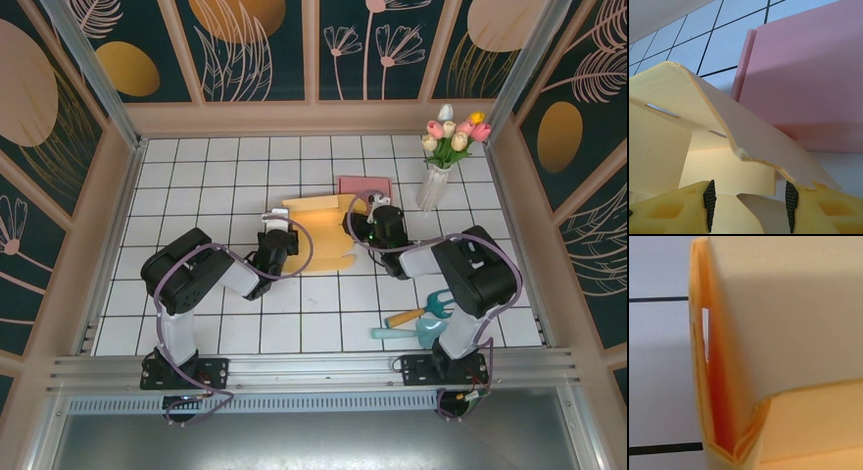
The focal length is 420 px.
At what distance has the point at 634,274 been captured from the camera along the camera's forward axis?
250mm

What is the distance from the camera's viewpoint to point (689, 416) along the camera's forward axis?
0.577 ft

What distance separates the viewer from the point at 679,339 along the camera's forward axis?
21.0 cm

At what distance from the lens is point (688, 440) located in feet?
0.546

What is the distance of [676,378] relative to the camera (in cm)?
19.0

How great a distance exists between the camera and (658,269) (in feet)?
0.839

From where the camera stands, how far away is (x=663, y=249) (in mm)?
274

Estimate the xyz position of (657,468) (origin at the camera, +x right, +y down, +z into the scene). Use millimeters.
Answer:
(-34, 44, 155)

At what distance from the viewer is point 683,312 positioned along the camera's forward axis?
0.746 ft

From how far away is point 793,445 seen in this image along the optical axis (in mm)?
152

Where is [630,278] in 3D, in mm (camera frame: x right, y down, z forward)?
(-68, -44, 246)

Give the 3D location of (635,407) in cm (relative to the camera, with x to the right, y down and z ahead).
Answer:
(-4.7, 2.3, 17.6)
